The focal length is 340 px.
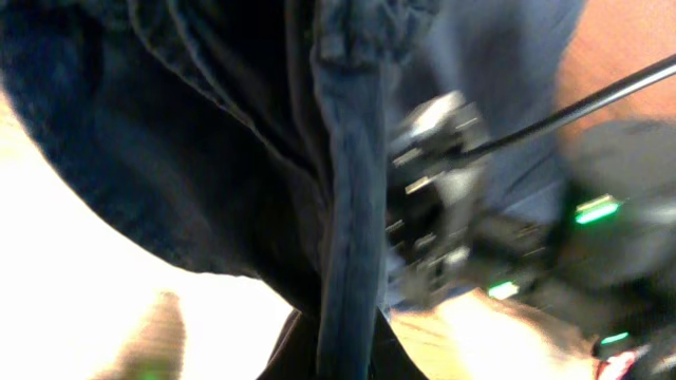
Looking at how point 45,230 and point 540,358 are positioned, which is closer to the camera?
point 45,230

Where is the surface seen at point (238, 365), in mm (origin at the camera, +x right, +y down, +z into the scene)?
(-94, 161, 313)

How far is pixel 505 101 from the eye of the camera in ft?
1.145

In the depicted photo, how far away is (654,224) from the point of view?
120mm

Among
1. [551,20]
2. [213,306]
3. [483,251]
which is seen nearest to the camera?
[483,251]

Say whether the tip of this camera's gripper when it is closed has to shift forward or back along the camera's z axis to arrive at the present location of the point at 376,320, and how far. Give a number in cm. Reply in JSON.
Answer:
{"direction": "back", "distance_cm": 1.8}

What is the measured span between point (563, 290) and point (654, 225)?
0.226 feet

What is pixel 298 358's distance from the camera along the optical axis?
62 millimetres

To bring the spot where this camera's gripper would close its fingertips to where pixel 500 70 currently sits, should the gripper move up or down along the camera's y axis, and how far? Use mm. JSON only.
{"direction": "up", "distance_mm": 152}

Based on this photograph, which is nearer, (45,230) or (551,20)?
(45,230)

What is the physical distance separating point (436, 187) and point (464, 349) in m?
0.310

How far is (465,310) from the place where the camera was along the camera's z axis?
0.399 m

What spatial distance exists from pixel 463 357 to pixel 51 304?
41.8 cm

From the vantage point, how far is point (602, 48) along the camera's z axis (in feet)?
1.223

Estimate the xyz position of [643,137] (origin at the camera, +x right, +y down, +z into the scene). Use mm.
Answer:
(126, -22, 141)

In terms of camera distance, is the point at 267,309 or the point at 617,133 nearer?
the point at 617,133

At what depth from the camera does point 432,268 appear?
0.707 ft

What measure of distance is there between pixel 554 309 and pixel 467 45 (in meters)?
0.231

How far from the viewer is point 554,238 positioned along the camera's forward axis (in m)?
0.161

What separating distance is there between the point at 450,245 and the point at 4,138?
29.0 cm

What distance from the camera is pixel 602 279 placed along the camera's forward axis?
0.493 feet

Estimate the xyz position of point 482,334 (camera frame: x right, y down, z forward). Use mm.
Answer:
(174, 177, 420)

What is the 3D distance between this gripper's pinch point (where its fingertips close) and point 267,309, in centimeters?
23.7

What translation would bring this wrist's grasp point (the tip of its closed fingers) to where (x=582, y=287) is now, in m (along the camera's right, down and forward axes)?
(0.118, 0.013, 0.069)

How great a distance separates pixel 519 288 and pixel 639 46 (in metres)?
0.383

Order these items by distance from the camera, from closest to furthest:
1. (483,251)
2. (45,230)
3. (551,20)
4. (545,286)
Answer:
(545,286)
(483,251)
(45,230)
(551,20)

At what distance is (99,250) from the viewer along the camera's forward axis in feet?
0.823
